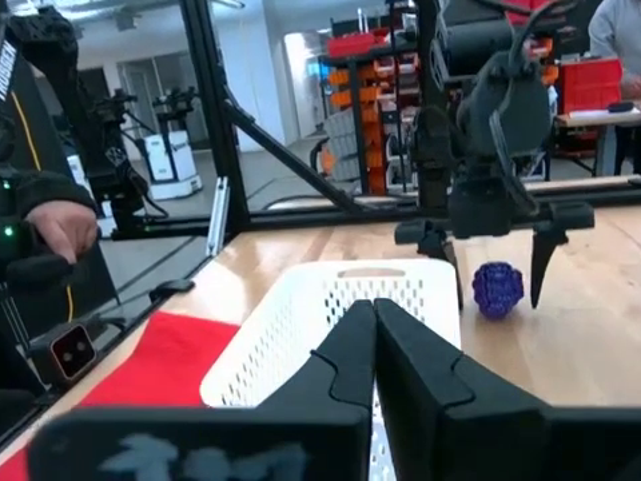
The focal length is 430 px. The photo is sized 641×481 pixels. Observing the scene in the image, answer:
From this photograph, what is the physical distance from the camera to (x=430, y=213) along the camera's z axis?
72.6 cm

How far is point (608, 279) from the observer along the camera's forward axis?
18.15 inches

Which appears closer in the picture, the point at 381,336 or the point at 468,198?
the point at 381,336

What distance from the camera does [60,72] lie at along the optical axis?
2.056ft

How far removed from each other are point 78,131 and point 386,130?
6.512 ft

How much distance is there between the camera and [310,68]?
15.398ft

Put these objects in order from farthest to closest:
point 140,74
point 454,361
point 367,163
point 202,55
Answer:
point 140,74 → point 367,163 → point 202,55 → point 454,361

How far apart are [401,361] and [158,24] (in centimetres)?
505.1

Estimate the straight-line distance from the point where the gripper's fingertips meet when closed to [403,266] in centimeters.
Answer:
27.3

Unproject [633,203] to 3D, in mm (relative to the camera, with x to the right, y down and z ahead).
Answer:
(487, -57, 655)

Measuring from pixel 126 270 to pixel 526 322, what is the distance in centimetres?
296.1

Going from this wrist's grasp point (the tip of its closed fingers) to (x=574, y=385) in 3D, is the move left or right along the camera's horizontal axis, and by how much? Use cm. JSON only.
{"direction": "right", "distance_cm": 18.4}

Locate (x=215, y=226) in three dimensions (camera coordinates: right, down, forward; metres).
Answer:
(-0.177, -0.024, 0.734)

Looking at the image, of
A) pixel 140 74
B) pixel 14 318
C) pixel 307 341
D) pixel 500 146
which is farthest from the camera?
pixel 140 74

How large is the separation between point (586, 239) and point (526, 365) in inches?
11.87

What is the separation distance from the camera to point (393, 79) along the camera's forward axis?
2.260 metres

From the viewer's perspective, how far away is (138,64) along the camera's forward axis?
440.5 cm

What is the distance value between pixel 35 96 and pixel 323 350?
2731 millimetres

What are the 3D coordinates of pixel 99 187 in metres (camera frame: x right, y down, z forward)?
(-0.409, -0.098, 0.803)

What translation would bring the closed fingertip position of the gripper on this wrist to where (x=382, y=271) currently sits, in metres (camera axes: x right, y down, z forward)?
(0.043, 0.009, 0.277)

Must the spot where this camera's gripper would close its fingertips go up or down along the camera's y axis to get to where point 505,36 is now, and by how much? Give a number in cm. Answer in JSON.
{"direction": "up", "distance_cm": 18.4}

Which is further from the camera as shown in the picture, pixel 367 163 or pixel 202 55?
pixel 367 163

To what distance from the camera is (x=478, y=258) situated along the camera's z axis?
561 mm

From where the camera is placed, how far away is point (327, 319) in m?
0.392

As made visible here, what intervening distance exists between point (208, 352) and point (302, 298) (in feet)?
0.388

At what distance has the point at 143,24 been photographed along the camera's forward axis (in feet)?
14.206
